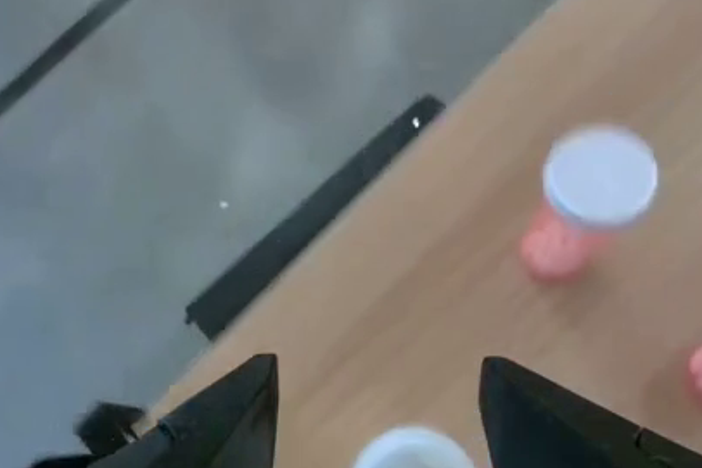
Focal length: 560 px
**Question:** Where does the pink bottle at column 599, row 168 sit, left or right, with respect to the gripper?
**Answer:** right

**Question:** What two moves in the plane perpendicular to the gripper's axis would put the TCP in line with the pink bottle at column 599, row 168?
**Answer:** right: 5.4 cm; up: 3.6 cm

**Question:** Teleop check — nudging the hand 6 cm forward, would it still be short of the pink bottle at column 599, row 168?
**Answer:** no

